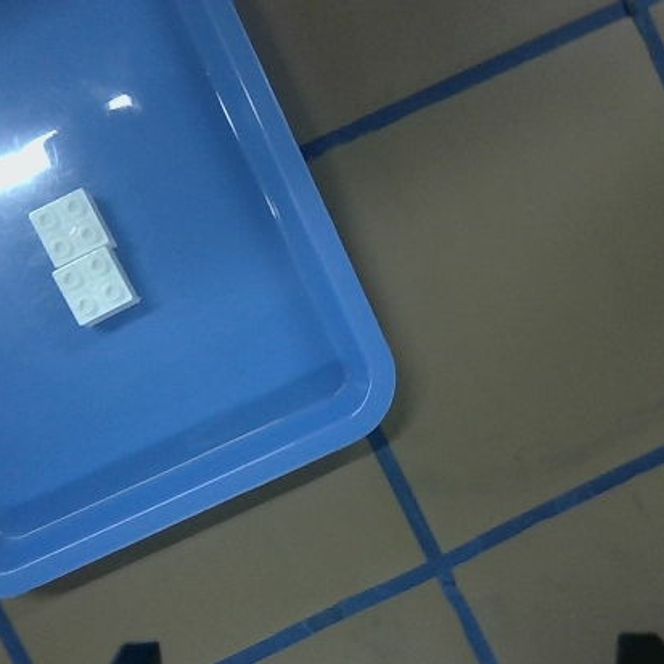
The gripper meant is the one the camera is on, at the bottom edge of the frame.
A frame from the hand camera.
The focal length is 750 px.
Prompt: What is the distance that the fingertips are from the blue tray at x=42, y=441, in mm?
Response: 310mm

